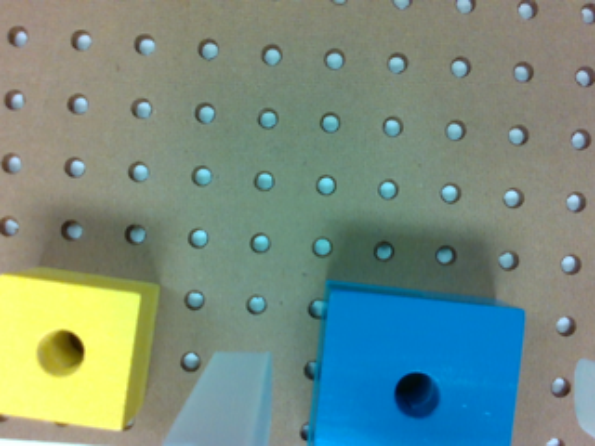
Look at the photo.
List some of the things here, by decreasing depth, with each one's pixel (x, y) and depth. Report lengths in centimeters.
yellow block: [75, 348]; 22.6 cm
blue block: [398, 367]; 20.3 cm

